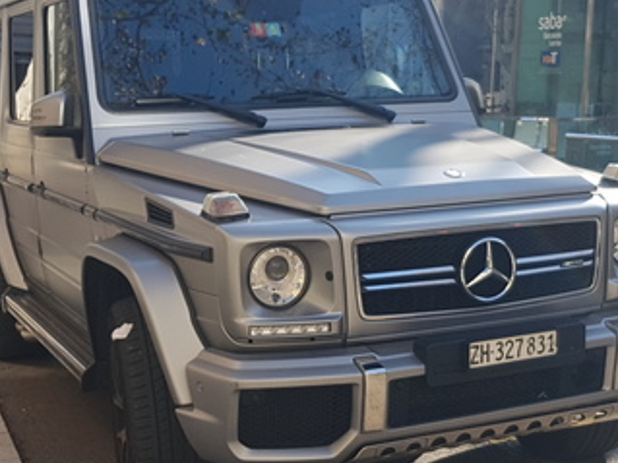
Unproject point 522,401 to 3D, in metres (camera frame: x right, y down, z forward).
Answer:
(0.76, 0.61, 4.38)

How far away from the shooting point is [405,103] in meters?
5.82

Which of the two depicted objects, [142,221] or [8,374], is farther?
[8,374]

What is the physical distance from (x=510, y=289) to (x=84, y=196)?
1974mm

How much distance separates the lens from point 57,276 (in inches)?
240

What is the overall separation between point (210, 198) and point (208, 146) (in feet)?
2.86

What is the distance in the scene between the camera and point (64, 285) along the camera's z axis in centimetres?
590

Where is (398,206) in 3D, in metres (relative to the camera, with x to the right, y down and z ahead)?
(0.31, -0.09, 4.27)

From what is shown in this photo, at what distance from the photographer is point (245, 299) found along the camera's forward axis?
13.4 feet

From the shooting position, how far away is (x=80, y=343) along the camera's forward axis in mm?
5588

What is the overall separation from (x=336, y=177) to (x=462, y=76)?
75.4 inches

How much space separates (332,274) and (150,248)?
2.57 feet

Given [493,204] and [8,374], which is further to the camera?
[8,374]

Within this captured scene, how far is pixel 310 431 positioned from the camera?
4117 mm

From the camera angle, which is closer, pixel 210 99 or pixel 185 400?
pixel 185 400

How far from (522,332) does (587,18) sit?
18.8 m

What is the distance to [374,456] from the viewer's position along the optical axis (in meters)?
4.14

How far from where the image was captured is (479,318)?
14.3 ft

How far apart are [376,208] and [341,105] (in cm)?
145

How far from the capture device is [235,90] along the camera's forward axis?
5.56m

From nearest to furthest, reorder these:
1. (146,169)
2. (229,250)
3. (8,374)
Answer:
(229,250) < (146,169) < (8,374)

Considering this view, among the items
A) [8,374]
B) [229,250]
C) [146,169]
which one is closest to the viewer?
[229,250]

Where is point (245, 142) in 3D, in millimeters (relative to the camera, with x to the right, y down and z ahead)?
(-255, -357, 5079)
